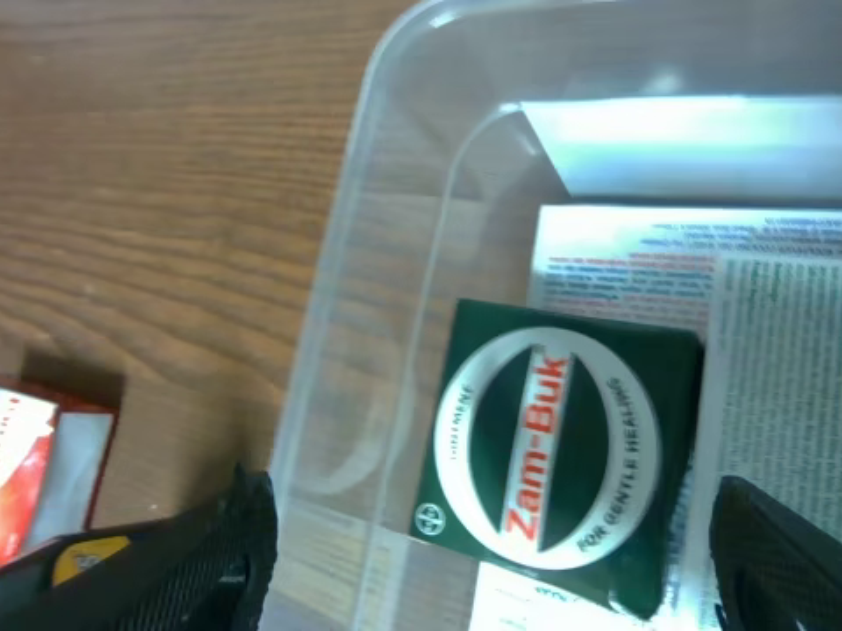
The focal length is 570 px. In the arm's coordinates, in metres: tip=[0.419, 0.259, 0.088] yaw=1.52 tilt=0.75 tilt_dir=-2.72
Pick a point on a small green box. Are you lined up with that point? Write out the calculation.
Small green box: pixel (565, 409)
Where the gripper would land if lowered straight down: (557, 502)
Offset right in the image ≈ 0.003 m
Offset up in the image ≈ 0.021 m
Image right, in the arm's axes = (cos(yaw), sin(yaw)) = (cos(1.52), sin(1.52)) = (0.051, 0.999)
Image up, in the arm's axes = (-sin(yaw), cos(yaw)) = (-0.999, 0.051)
Move = offset right × image right + offset up × image up = 0.003 × (0.051, 0.999) + 0.021 × (-0.999, 0.051) = (-0.021, 0.004) m
Target = tip + move = (0.419, 0.259) + (-0.021, 0.004) = (0.398, 0.263) m
Distance to move = √((-0.021)² + 0.004²) = 0.021 m
Lined up (within 0.02 m)? 0.021 ≥ 0.02, so no
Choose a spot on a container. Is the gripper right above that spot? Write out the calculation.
Container: pixel (449, 181)
Where the gripper would land if lowered straight down: (557, 502)
Offset right in the image ≈ -0.022 m
Offset up in the image ≈ 0.077 m
Image right, in the arm's axes = (cos(yaw), sin(yaw)) = (cos(1.52), sin(1.52)) = (0.051, 0.999)
Image up, in the arm's axes = (-sin(yaw), cos(yaw)) = (-0.999, 0.051)
Move = offset right × image right + offset up × image up = -0.022 × (0.051, 0.999) + 0.077 × (-0.999, 0.051) = (-0.078, -0.018) m
Target = tip + move = (0.419, 0.259) + (-0.078, -0.018) = (0.341, 0.241) m
Distance to move = √((-0.078)² + (-0.018)²) = 0.080 m
Lined up (within 0.02 m)? 0.080 ≥ 0.02, so no
